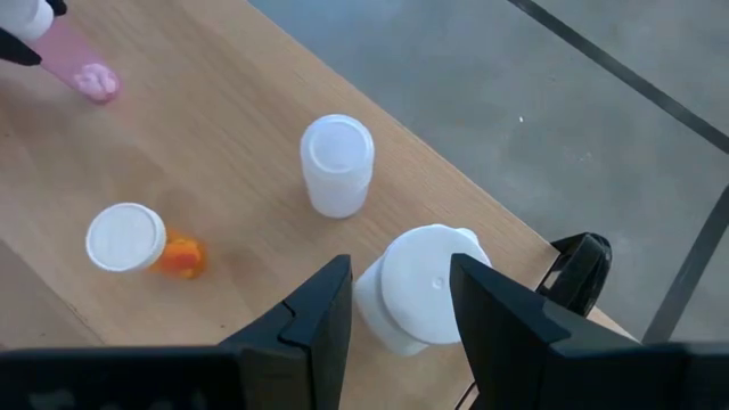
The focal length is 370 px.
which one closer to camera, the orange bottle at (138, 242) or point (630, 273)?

Should be the orange bottle at (138, 242).

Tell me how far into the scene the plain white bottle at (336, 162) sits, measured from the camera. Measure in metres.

It's about 0.155 m away.

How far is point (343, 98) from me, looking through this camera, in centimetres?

It's about 23.0 cm away.

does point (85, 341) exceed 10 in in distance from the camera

no

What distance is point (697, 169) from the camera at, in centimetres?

143.4 cm from the camera.

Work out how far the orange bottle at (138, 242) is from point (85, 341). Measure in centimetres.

8.8 cm

